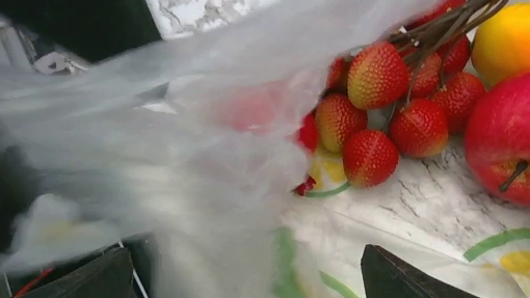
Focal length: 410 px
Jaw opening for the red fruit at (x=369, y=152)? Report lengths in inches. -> Around 1.4in
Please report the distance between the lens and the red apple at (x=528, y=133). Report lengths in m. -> Around 0.209m
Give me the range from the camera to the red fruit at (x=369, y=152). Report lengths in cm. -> Around 25.9cm
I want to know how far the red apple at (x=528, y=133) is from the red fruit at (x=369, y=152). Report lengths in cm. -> Around 8.6cm
